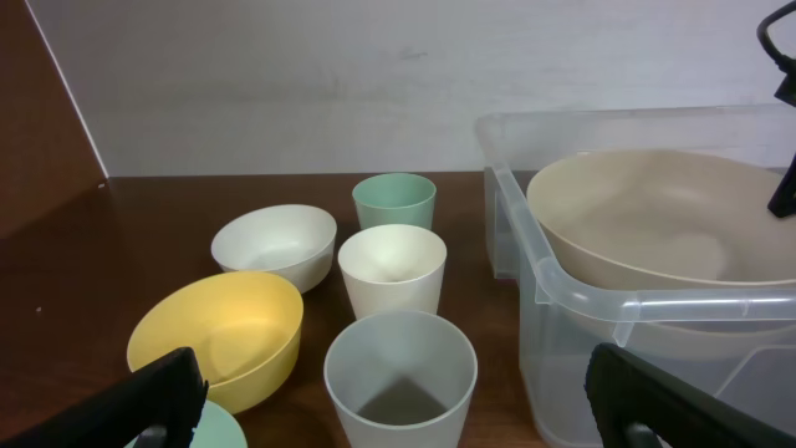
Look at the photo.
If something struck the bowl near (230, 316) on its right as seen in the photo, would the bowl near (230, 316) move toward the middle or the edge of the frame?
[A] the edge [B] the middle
[A]
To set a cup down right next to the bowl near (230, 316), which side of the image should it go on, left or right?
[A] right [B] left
[B]
